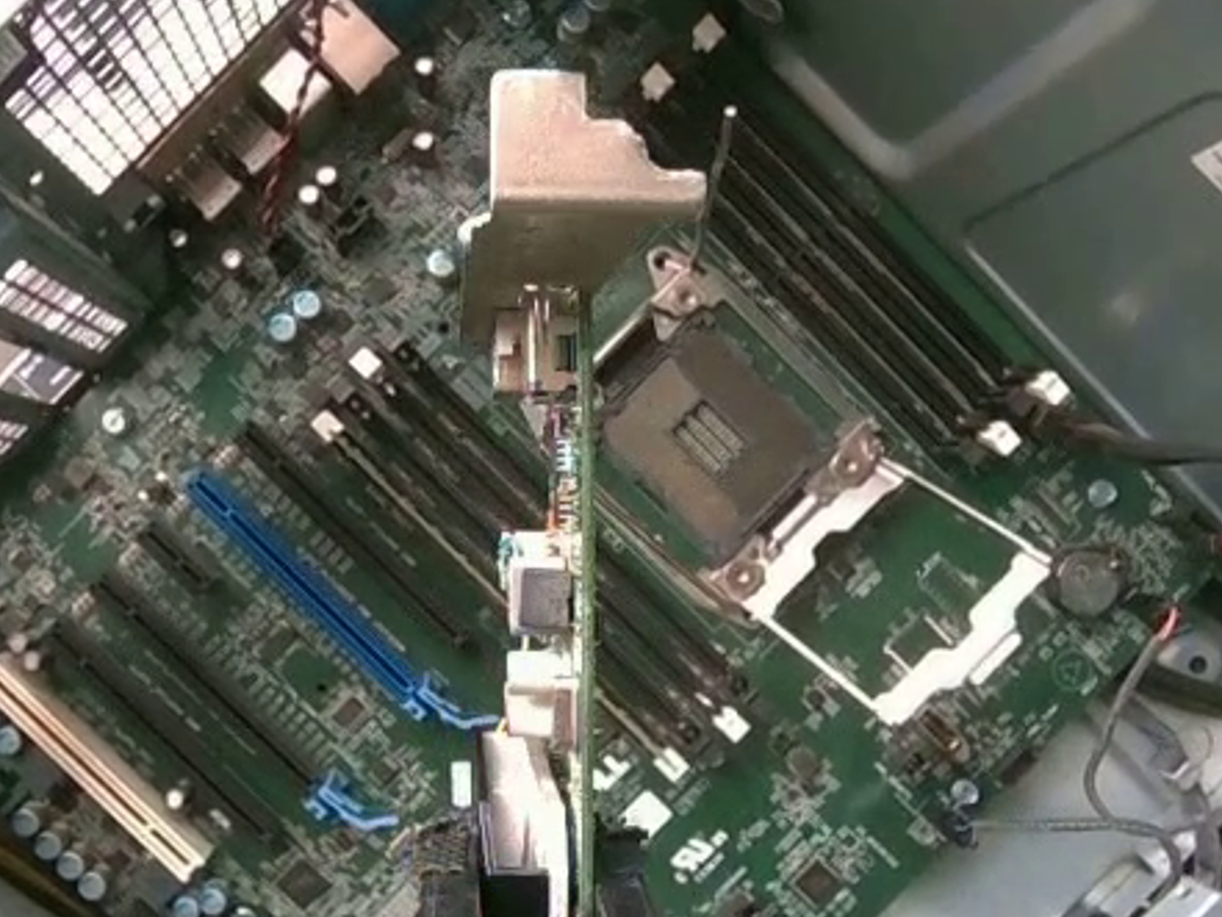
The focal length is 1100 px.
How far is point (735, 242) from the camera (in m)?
0.33
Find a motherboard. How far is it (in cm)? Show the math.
Pixel: (234, 585)
Edges: (169, 236), (874, 913)
Size in pixels = √((874 - 169)² + (913 - 236)²) = 977 px
Actual size ≈ 29.4 cm
Distance from the camera = focal length × actual size / size in pixels = 1100 × 29.4 / 977 = 33.1 cm
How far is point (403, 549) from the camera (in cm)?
32.5
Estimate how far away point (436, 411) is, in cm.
32.4
